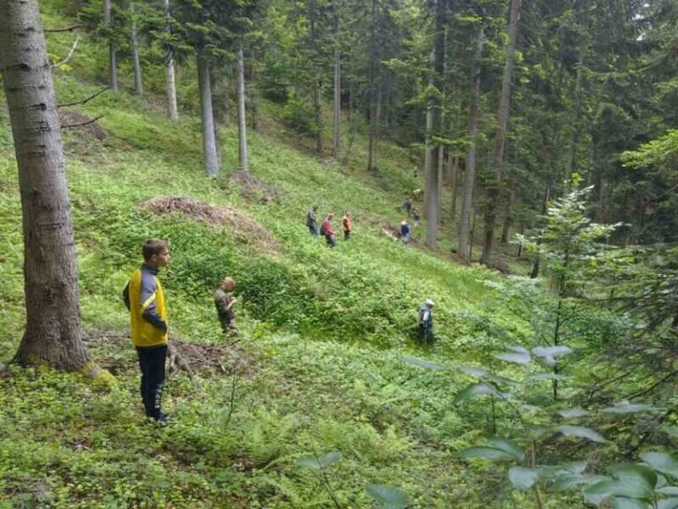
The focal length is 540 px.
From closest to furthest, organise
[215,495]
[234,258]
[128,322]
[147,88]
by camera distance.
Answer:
1. [215,495]
2. [128,322]
3. [234,258]
4. [147,88]

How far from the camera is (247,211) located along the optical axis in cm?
1819

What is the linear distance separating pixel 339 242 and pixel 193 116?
15623mm

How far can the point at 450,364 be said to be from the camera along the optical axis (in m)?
1.66

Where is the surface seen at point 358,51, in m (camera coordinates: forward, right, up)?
(40.56, 1.50, 15.30)

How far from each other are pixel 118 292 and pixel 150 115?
64.6 ft

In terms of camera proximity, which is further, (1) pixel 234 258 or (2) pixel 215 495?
(1) pixel 234 258

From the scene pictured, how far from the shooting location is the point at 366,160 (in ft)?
139

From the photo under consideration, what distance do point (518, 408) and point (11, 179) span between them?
15.0 meters

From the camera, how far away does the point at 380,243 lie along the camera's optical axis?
70.9 feet

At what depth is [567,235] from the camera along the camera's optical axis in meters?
5.99

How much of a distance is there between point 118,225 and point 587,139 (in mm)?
20487

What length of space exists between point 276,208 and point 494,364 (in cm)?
1467

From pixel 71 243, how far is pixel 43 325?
2.77 ft

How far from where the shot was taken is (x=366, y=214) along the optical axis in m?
28.5

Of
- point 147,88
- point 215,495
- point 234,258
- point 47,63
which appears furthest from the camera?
point 147,88

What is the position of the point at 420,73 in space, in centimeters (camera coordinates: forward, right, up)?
(2377, 361, 799)

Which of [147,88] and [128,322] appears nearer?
[128,322]

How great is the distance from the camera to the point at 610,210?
20625 mm

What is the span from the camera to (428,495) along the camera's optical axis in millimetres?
4453

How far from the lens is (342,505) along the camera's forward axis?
4.07 m

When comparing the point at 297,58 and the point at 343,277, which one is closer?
the point at 343,277

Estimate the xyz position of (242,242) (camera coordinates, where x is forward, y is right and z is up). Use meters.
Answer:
(13.68, -2.46, 0.30)
